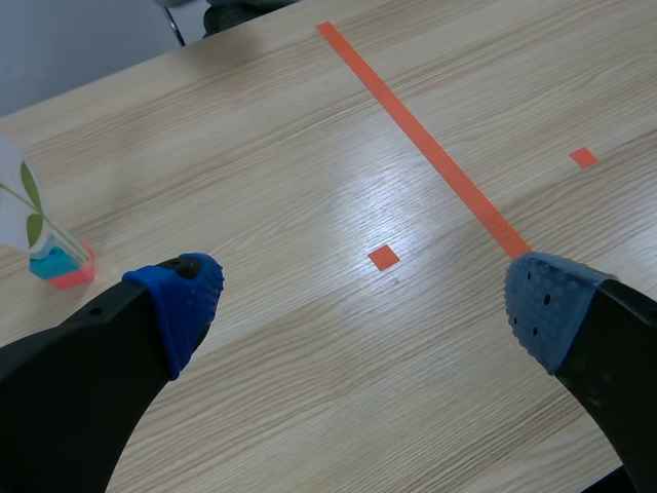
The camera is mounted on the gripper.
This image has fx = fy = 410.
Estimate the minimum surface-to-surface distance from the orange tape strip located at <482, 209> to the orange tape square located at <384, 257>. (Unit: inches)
3.2
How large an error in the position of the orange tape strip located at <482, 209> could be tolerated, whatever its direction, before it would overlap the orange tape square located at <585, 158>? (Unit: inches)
3.8
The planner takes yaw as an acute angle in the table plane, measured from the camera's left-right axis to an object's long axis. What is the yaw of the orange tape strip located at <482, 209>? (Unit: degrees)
63
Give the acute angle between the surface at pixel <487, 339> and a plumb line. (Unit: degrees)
90
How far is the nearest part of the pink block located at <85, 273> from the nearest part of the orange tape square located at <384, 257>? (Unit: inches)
9.8
